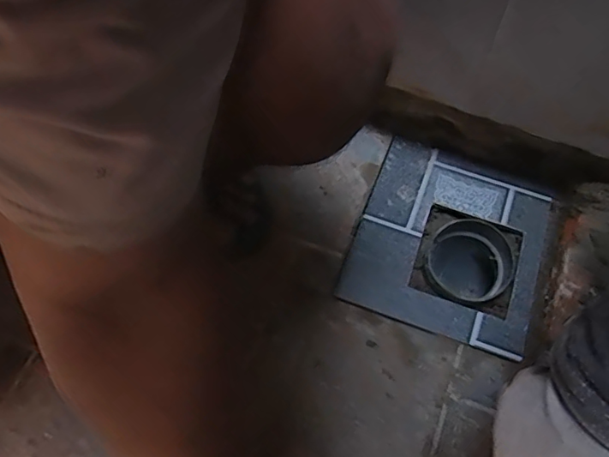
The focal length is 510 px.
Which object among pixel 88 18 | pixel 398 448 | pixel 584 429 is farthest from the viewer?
pixel 398 448

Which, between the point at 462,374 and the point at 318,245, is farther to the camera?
the point at 318,245

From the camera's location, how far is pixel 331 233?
0.579m

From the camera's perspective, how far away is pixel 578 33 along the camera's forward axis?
15.81 inches

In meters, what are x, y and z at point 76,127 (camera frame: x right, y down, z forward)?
(-0.070, -0.031, 0.164)

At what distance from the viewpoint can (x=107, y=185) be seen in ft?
0.592

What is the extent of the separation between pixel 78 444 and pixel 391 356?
1.009ft

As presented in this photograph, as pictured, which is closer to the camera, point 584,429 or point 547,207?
point 584,429

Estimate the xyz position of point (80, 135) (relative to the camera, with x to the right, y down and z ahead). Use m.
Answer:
(-0.069, -0.029, 0.166)

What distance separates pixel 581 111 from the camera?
470 mm

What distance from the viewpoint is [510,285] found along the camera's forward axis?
55.3 centimetres

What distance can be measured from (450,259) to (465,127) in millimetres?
172

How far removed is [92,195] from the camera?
182 millimetres

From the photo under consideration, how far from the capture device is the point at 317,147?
25.9 centimetres

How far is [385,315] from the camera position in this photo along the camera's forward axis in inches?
21.18

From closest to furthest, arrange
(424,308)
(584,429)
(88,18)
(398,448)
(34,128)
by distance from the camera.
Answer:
(88,18) → (34,128) → (584,429) → (398,448) → (424,308)

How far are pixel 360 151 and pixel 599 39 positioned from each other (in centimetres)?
29.2

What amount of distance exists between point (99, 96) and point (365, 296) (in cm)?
42.5

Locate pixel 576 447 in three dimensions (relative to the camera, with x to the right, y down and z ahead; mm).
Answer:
(139, 112, 254)

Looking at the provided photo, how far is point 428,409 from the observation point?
49.9 centimetres

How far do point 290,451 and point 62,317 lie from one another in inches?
11.91

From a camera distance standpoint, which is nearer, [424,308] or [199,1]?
[199,1]

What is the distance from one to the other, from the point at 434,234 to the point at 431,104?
147 millimetres
